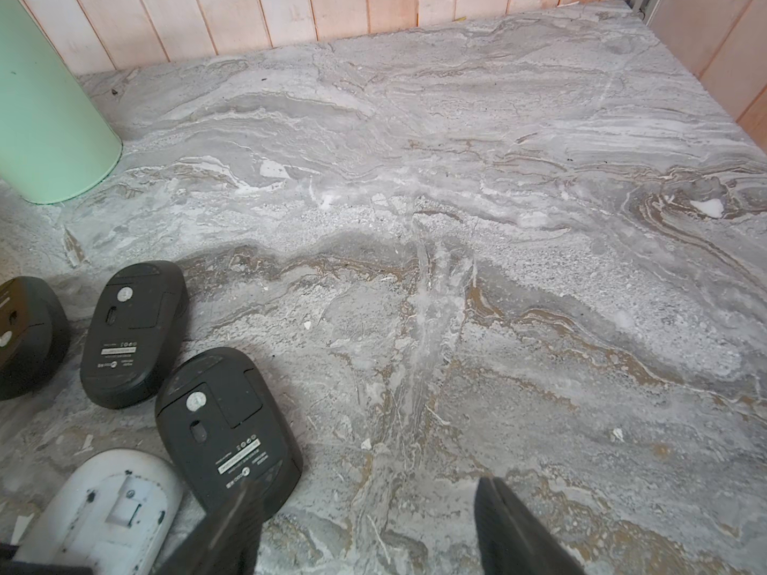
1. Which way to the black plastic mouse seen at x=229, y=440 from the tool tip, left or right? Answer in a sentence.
In this image, the black plastic mouse seen at x=229, y=440 sits on the gripper's left.
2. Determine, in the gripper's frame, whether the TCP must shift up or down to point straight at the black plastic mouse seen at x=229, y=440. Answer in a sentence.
In the end effector's frame, pointing straight at the black plastic mouse seen at x=229, y=440 requires the gripper to move down.
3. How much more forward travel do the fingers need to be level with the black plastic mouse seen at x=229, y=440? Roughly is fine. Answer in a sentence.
In the pointing direction, the distance still to close between the jaws and the black plastic mouse seen at x=229, y=440 is 8 cm.
